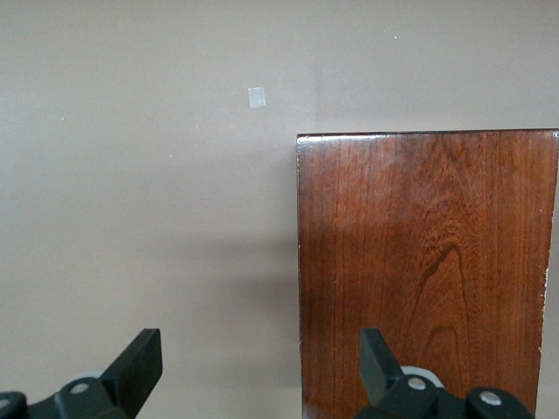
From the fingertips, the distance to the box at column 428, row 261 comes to 0.244 metres.
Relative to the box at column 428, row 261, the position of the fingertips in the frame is lower.
